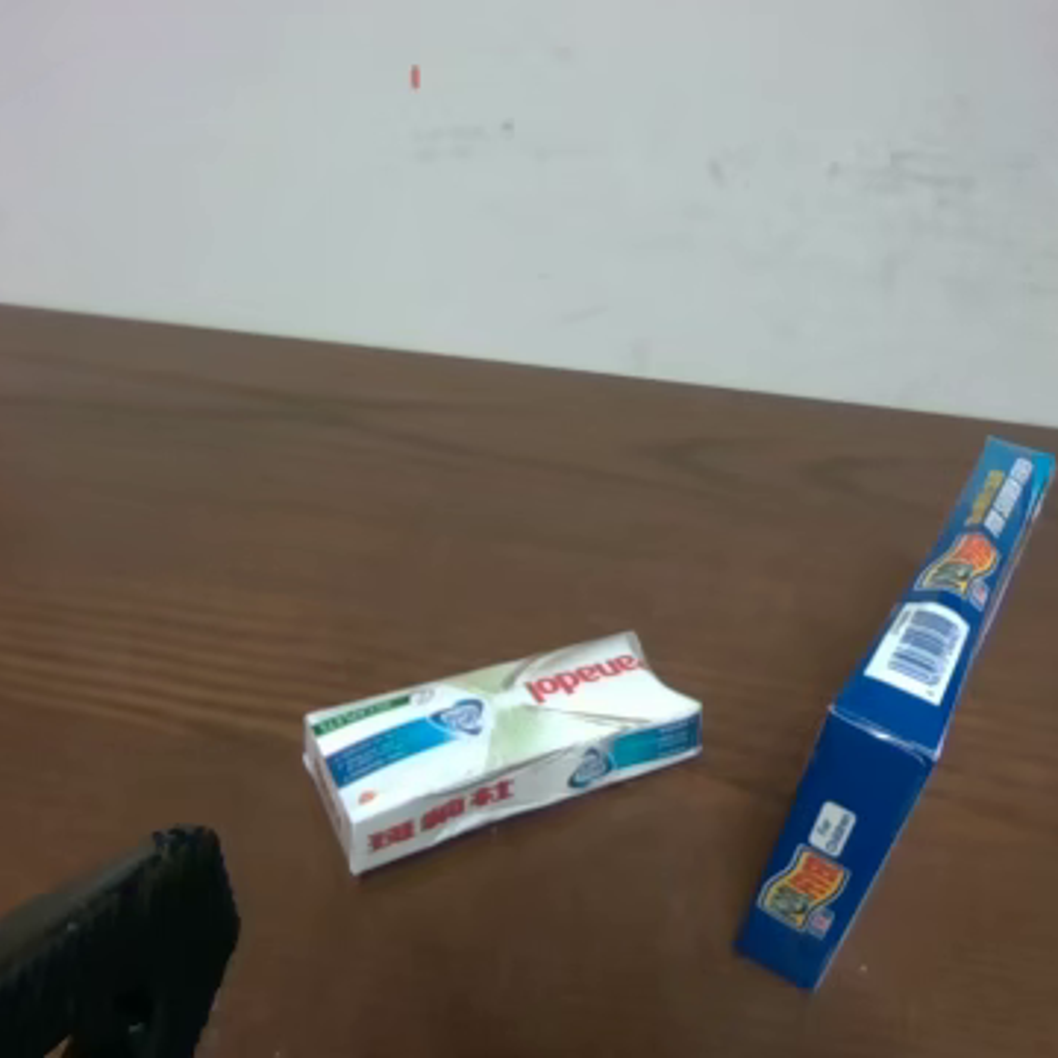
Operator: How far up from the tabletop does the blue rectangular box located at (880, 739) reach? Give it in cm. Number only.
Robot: 10.5
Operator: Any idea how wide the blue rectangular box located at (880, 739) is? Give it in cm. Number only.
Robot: 2.4
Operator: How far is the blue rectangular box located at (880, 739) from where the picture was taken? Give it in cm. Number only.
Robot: 21.0
